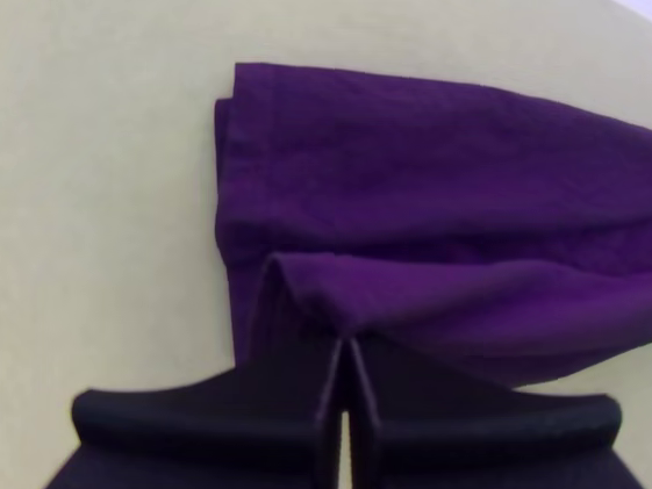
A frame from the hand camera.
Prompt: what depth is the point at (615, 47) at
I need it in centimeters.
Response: Approximately 30.2 cm

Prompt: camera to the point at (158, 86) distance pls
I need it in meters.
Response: Approximately 0.202 m

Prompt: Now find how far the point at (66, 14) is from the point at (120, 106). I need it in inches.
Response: Approximately 3.8 in

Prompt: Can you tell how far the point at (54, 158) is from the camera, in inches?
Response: Approximately 7.3 in

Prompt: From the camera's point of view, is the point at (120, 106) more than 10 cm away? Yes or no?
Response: Yes

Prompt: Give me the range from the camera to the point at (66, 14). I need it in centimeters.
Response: Approximately 19.4 cm

